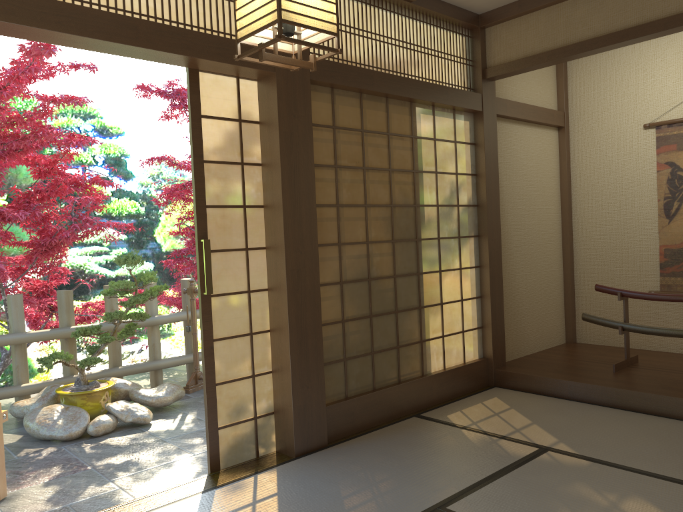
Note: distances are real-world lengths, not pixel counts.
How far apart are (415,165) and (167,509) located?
2765 millimetres

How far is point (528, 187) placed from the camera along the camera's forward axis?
5.34m

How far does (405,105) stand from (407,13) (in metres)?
0.67

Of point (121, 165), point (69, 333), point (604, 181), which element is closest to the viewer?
point (69, 333)

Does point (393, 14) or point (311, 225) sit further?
point (393, 14)

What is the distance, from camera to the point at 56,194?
6068mm

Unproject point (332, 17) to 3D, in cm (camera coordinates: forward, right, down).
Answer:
(173, -3, -70)

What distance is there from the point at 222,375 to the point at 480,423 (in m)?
1.73

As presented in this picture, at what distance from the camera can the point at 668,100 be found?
505 cm

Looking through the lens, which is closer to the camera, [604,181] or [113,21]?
[113,21]

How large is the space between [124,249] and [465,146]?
6.23 meters

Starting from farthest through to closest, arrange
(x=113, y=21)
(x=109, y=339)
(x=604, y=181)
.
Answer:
1. (x=604, y=181)
2. (x=109, y=339)
3. (x=113, y=21)

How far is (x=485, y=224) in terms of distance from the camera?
479cm

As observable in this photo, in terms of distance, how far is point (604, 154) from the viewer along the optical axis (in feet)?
18.0

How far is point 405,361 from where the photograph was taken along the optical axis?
423 centimetres

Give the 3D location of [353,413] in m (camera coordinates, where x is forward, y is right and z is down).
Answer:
(3.82, 0.08, 1.01)

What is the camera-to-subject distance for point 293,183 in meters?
3.45

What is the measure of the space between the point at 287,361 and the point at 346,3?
2.34 meters

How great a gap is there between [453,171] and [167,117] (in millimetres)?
4452

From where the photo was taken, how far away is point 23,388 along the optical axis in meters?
4.91

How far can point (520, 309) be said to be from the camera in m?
5.23

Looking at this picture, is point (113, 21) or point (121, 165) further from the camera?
point (121, 165)

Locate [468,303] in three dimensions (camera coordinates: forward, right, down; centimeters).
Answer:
(475, 102, 38)
